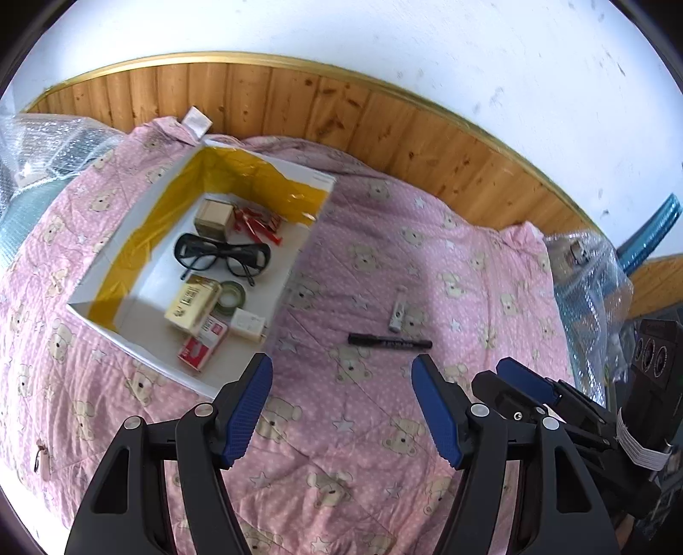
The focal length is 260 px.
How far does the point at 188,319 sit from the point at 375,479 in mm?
310

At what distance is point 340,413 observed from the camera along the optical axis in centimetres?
31.0

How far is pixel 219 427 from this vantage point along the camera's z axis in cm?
6.9

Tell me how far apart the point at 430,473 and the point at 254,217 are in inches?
19.23

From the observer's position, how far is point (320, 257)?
0.42m

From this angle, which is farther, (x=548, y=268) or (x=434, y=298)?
(x=548, y=268)

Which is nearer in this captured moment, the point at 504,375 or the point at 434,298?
the point at 504,375

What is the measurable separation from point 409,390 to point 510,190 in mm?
494

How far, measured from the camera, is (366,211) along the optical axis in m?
0.50

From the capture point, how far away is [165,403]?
0.25 m

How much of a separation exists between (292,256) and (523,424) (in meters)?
0.38

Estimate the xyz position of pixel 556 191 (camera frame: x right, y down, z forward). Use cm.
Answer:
(52.1, -23.6, 44.4)

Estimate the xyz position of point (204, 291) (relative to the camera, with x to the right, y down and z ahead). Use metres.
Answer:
(-0.171, 0.003, 0.297)

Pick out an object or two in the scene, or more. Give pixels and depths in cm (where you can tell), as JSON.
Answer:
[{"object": "clear plastic bag", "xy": [589, 278]}, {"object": "small white tube", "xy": [397, 316], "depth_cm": 39.7}, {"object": "black marker", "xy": [389, 342], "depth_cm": 37.1}, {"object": "red-white pack", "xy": [201, 348], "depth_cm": 28.5}, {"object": "small tan box", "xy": [212, 218], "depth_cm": 34.0}, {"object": "white plug", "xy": [248, 325], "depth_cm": 31.3}]

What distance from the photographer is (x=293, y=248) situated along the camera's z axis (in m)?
0.41

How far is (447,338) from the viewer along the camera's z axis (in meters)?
0.41

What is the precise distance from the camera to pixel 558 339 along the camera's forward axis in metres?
0.49

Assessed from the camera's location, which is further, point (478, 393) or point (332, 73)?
point (332, 73)
